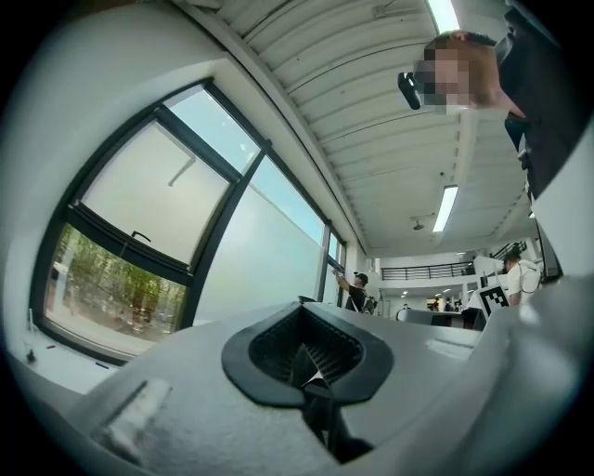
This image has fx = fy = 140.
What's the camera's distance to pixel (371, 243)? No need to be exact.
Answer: roughly 351 cm
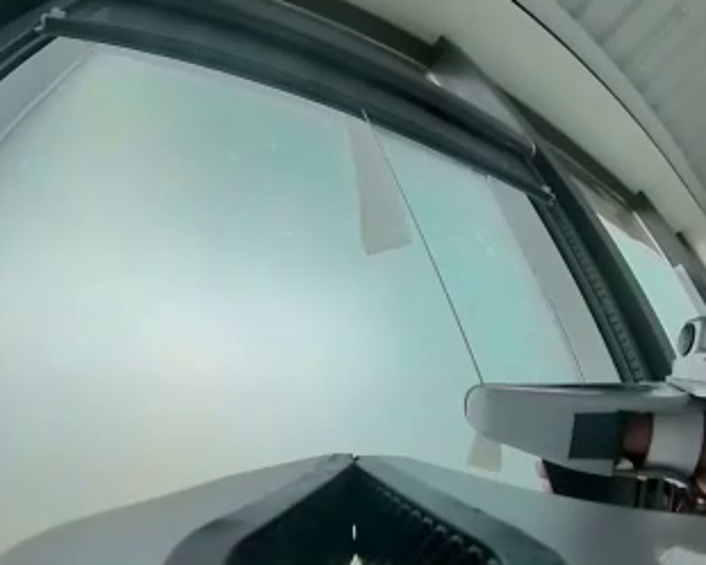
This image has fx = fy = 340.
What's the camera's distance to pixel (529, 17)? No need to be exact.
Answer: roughly 96 cm
